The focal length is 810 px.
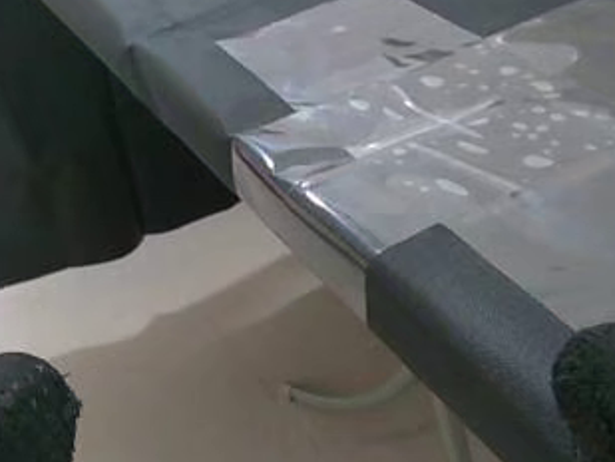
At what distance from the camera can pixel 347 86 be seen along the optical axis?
0.219 m

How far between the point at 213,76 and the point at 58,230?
0.676 m

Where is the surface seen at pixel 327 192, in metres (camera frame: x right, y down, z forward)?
(0.004, -0.008, 0.184)

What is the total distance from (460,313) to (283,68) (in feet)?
0.349

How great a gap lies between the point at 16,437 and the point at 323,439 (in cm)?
91.9

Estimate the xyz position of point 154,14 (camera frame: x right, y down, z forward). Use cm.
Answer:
(-5.0, -7.0, 26.7)

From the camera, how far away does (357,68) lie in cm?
22.5

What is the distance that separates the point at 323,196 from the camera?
18.3 cm

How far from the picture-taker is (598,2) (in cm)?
23.3

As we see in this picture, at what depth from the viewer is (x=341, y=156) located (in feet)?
0.640

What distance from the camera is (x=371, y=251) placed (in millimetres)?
167

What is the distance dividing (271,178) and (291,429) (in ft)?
2.734

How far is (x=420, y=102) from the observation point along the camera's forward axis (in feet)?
0.686

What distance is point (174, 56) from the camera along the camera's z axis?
9.63 inches

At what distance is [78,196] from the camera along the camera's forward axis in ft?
2.727

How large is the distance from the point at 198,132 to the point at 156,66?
34mm

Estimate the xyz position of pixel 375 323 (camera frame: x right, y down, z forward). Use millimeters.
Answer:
(14, 20, 170)
